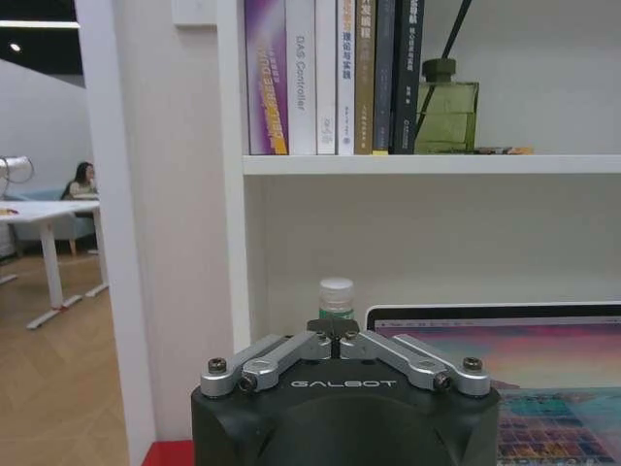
What distance separates the small green-labelled bottle located at (336,294) from the point at (104,430) (millimeters)? No need to be exact.
Answer:
1639 millimeters
Can you estimate how far the point at (279,274) is from the point at (548,316) (millimeters)? No need to be exact.
Answer:
407 millimeters
I'd like the distance from the camera to the point at (525,266). Measure in millimeters. No need to be exact.
Answer:
666 millimeters
